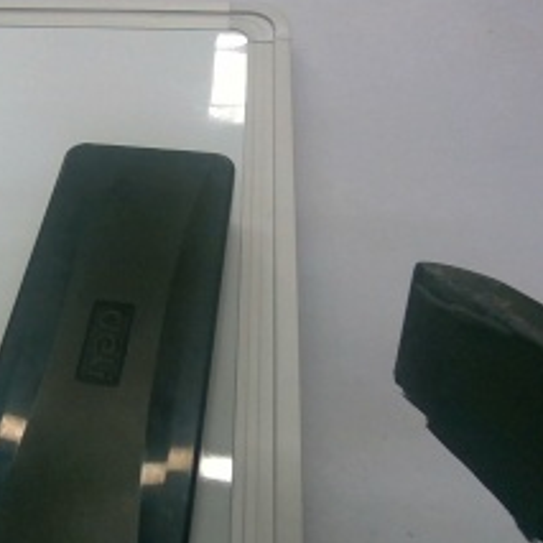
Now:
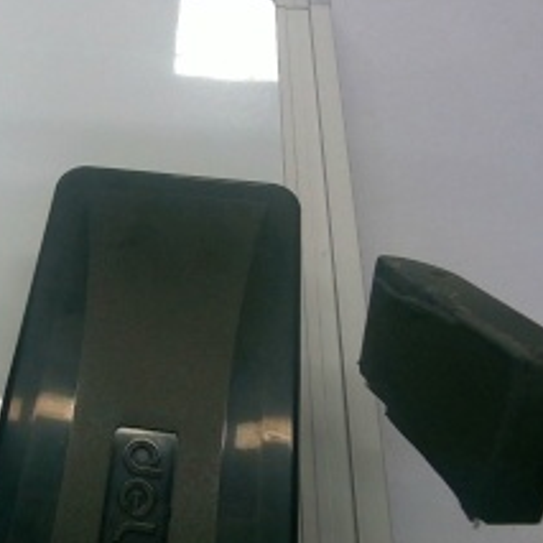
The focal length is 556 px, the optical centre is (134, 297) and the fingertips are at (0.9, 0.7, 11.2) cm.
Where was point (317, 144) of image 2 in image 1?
[271, 154]
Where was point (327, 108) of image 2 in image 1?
[281, 121]
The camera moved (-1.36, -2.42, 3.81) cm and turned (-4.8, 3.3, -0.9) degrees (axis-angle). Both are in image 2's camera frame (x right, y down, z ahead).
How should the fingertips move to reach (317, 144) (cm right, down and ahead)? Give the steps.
In image 1: (271, 154)
Lens distortion: small
Corrected for the turn = (271, 154) rotated by (4.8, -3.3, 0.9) degrees = (243, 107)
Shift in x = 243 − 317 = -74 px
Pixels from centre = 243 − 134 = 109 px
Depth = (focal length × move right − pixels from centre × move ahead) ÷ shift = (556 × (-1.36) − 109 × 3.81) ÷ (-74) = (-756.16 − 415.29) ÷ (-74) = -1171.45 ÷ (-74) = 15.8 cm
Right of the camera = (x − centre x) × depth ÷ focal length = (317 − 134) × 15.8 ÷ 556 = 5.2 cm
Down from the camera = (y − centre y) × depth ÷ focal length = (144 − 297) × 15.8 ÷ 556 = -4.3 cm
From the fingertips = (right, down, depth) − fingertips = (5.2, -4.3, 15.8) − (0.9, 0.7, 11.2) = (4.3, -5.0, 4.6) cm
Between the fingers? no
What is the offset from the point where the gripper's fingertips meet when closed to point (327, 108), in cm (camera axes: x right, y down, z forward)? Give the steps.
In image 1: (281, 121)
Lens distortion: small
Corrected for the turn = (281, 121) rotated by (4.8, -3.3, 0.9) degrees = (254, 73)
Shift in x = 254 − 327 = -73 px
Pixels from centre = 254 − 134 = 120 px
Depth = (focal length × move right − pixels from centre × move ahead) ÷ shift = (556 × (-1.36) − 120 × 3.81) ÷ (-73) = (-756.16 − 457.2) ÷ (-73) = -1213.36 ÷ (-73) = 16.6 cm
Right of the camera = (x − centre x) × depth ÷ focal length = (327 − 134) × 16.6 ÷ 556 = 5.8 cm
Down from the camera = (y − centre y) × depth ÷ focal length = (108 − 297) × 16.6 ÷ 556 = -5.6 cm
From the fingertips = (right, down, depth) − fingertips = (5.8, -5.6, 16.6) − (0.9, 0.7, 11.2) = (4.9, -6.3, 5.4) cm
Between the fingers? no
